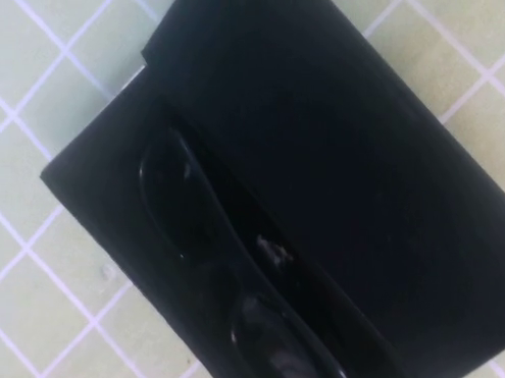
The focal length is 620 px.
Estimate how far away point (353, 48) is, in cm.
22.1
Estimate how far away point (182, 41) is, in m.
0.237
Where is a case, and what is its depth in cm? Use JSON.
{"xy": [407, 203], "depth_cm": 22.0}
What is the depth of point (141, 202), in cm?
25.3
